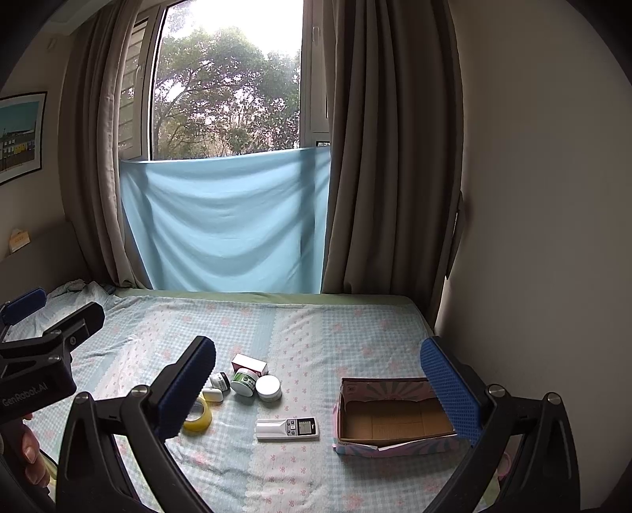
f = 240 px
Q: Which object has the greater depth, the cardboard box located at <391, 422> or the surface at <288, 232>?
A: surface at <288, 232>
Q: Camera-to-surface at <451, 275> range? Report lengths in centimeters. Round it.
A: 98
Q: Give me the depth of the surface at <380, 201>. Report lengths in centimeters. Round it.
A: 94
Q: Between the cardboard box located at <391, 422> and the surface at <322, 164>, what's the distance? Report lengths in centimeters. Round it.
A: 104
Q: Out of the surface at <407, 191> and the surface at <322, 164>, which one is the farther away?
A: surface at <322, 164>
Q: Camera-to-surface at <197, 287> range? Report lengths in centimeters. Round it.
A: 132
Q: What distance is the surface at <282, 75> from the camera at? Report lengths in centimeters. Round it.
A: 88
